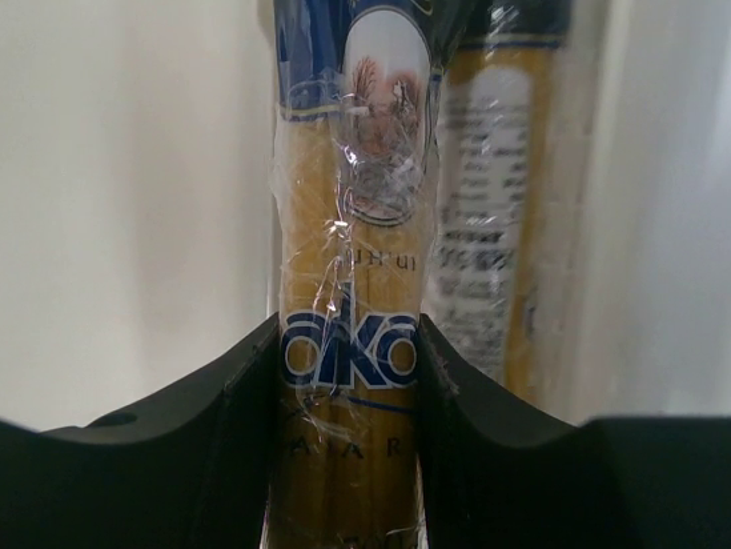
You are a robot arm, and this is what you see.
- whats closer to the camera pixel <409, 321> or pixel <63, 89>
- Pixel <409, 321>.
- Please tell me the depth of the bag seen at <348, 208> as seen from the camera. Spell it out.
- Twelve centimetres.
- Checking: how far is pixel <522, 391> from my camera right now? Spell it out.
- Twenty-one centimetres.
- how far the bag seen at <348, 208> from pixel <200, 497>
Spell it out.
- Seven centimetres.
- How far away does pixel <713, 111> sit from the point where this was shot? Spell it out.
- Nineteen centimetres.
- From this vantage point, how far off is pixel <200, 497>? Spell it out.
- Seven centimetres.
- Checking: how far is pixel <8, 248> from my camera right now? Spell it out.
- Thirty-six centimetres.
